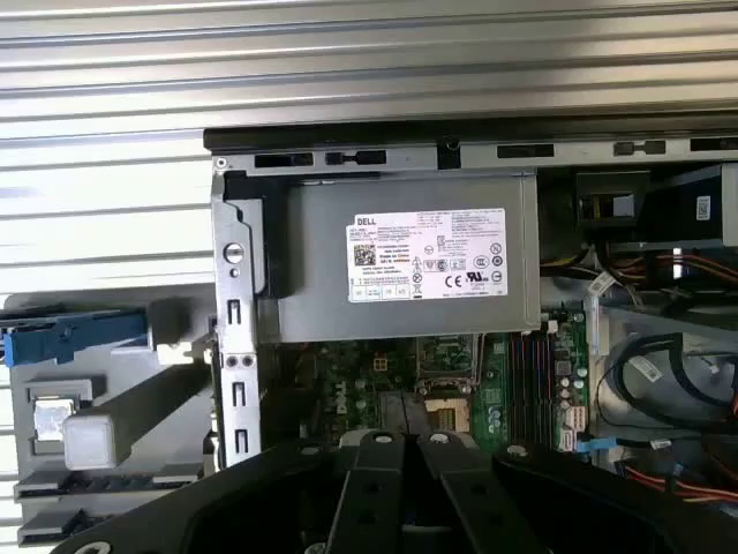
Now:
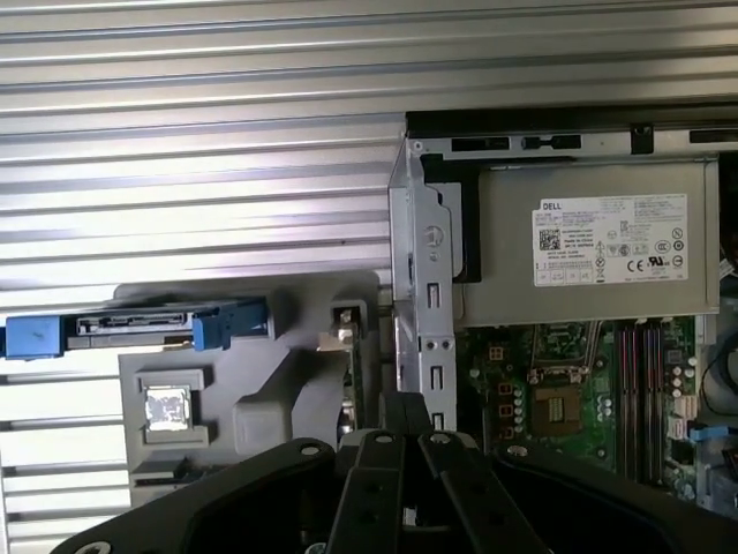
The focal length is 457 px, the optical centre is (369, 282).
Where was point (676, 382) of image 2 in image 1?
[564, 393]
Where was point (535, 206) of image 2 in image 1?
[349, 221]
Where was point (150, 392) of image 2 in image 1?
[38, 403]
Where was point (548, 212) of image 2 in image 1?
[362, 228]
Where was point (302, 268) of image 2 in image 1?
[193, 278]
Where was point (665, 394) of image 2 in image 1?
[556, 405]
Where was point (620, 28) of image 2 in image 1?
[509, 38]
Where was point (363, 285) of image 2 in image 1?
hidden
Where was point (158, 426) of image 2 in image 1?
[46, 436]
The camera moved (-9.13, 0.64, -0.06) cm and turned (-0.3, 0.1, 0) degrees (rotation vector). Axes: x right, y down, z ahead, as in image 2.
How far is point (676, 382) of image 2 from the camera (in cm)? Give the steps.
Match in image 1: (564, 393)
Lens distortion: small
With the camera's turn undone = (564, 393) rotated by (0.3, -0.1, 0) degrees = (563, 390)
Shift in x = 563 - 676 = -113 px
Pixels from centre = 563 - 369 = 194 px
Depth = (focal length × move right - pixels from centre × move ahead) / shift = (457 × (-9.13) - 194 × (-0.06)) / (-113) = (-4172.41 - (-11.64)) / (-113) = -4160.77 / (-113) = 36.8 cm
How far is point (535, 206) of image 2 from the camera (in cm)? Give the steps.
Match in image 1: (349, 221)
Lens distortion: small
With the camera's turn undone = (349, 221) rotated by (0.3, -0.1, 0) degrees = (348, 219)
Shift in x = 348 - 535 = -187 px
Pixels from centre = 348 - 369 = -21 px
Depth = (focal length × move right - pixels from centre × move ahead) / shift = (457 × (-9.13) - (-21) × (-0.06)) / (-187) = (-4172.41 - 1.26) / (-187) = -4173.67 / (-187) = 22.3 cm
